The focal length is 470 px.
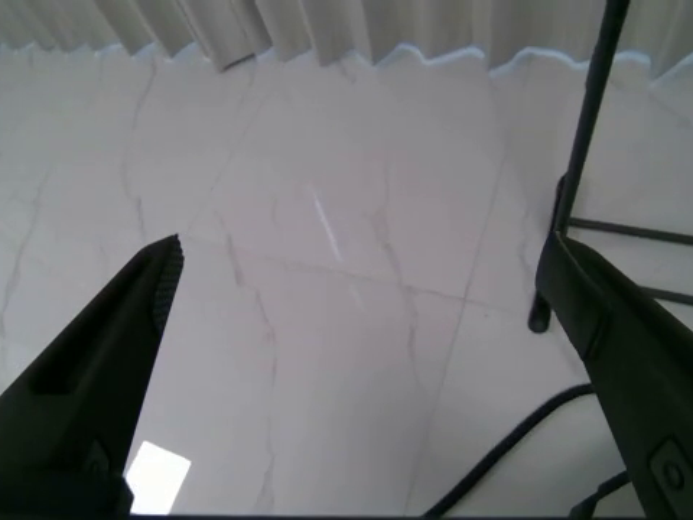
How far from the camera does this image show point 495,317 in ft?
3.354

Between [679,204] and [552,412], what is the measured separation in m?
0.556

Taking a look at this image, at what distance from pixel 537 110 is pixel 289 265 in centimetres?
77.9

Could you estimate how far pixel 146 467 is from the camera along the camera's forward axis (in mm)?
1014

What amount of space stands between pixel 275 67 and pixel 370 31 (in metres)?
0.373

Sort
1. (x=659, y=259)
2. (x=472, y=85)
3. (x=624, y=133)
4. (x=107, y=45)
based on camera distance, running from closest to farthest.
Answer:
(x=659, y=259), (x=624, y=133), (x=472, y=85), (x=107, y=45)

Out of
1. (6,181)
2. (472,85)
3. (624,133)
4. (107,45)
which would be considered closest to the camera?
(624,133)

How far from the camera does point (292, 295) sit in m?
1.155

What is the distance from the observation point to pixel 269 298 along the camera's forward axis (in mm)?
1164

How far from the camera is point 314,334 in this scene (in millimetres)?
1090

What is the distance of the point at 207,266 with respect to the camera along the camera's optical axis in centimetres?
125.1

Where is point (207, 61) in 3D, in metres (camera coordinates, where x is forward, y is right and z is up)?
(1.707, -0.515, 0.733)

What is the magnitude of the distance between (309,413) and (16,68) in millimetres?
2039

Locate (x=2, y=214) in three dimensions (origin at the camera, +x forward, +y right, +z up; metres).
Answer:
(1.524, -1.168, 0.155)

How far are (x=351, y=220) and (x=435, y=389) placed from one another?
0.478 meters

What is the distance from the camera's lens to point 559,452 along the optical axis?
873 millimetres

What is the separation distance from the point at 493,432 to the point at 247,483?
0.505 metres

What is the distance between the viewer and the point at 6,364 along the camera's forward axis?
122.2 cm

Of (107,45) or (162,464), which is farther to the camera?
(107,45)

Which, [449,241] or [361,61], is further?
[361,61]

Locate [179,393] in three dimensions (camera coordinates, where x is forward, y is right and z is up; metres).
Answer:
(1.086, -0.393, -0.315)

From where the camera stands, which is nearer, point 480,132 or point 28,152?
point 480,132

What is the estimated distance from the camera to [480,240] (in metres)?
1.119
